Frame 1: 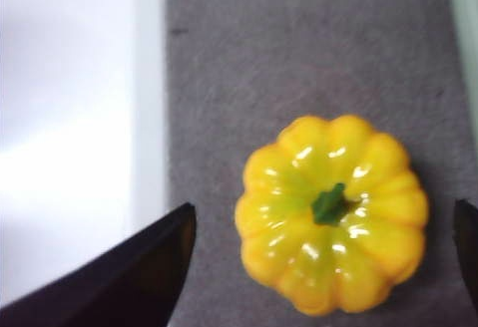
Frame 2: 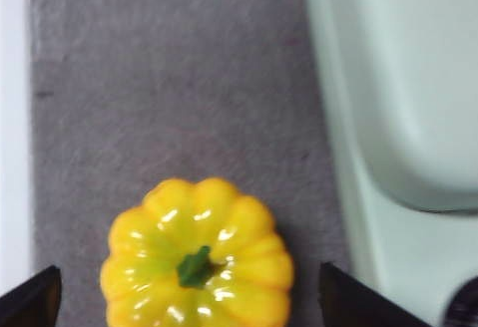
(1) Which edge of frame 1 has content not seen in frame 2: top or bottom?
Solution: bottom
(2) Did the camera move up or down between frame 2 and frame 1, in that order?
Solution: down
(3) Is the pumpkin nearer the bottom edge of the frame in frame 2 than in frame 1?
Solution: yes
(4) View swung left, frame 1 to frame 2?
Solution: no
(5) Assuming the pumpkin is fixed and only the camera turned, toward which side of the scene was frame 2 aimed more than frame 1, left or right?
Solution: right
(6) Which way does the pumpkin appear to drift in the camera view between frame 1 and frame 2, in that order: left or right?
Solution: left
